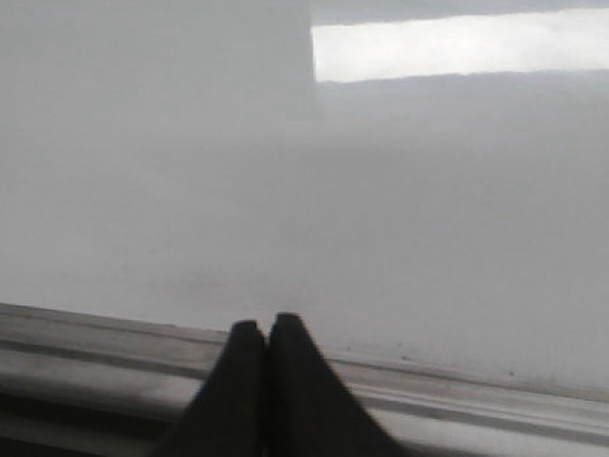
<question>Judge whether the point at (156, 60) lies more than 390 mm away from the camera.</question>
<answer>No</answer>
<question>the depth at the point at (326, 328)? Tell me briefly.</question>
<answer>The point at (326, 328) sits 166 mm from the camera.</answer>
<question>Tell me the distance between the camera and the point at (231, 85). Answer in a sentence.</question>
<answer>The point at (231, 85) has a depth from the camera of 179 mm.</answer>
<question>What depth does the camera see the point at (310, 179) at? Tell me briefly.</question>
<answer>The point at (310, 179) sits 173 mm from the camera.</answer>
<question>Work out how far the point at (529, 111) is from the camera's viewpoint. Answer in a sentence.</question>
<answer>The camera is separated from the point at (529, 111) by 170 mm.</answer>
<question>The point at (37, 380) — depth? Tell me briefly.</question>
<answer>The depth of the point at (37, 380) is 169 mm.</answer>
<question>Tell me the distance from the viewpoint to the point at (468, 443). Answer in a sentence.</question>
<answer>From the lens, the point at (468, 443) is about 146 mm away.</answer>
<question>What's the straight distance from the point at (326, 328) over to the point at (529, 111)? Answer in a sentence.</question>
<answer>The point at (326, 328) and the point at (529, 111) sit about 78 mm from each other.</answer>
